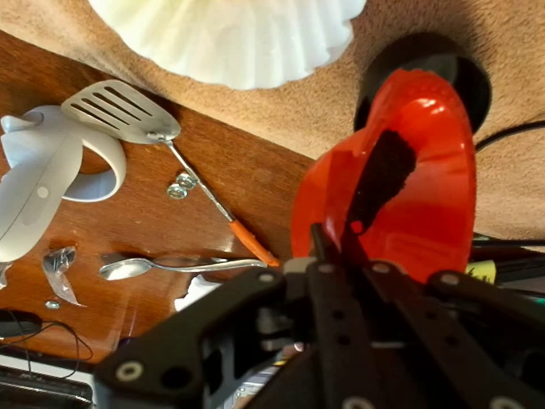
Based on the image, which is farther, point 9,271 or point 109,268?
point 9,271

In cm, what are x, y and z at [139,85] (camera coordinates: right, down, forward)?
(-9.9, -8.8, 30.4)

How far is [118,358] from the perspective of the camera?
0.087 metres

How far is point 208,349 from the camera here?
0.094 metres

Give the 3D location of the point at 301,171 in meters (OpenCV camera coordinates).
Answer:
(0.026, -0.030, 0.382)

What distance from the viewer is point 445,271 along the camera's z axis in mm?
127

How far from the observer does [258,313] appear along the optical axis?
0.366 feet

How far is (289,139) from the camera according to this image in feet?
1.130

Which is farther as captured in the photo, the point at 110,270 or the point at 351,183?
the point at 110,270

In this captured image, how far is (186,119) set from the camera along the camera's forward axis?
339 mm

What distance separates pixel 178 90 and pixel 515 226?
0.347 m

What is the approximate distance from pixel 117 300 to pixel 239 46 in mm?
508

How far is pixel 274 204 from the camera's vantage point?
0.427 metres

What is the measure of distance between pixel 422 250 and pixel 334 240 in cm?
9.2

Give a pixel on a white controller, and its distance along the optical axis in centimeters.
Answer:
(28, 198), 29.1 centimeters

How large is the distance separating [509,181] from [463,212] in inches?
7.40

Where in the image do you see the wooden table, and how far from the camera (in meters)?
(238, 165), 0.381 meters

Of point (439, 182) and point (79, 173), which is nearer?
point (439, 182)

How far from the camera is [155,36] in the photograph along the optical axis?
0.230 m

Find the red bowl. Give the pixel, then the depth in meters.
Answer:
[431,182], 0.223 meters
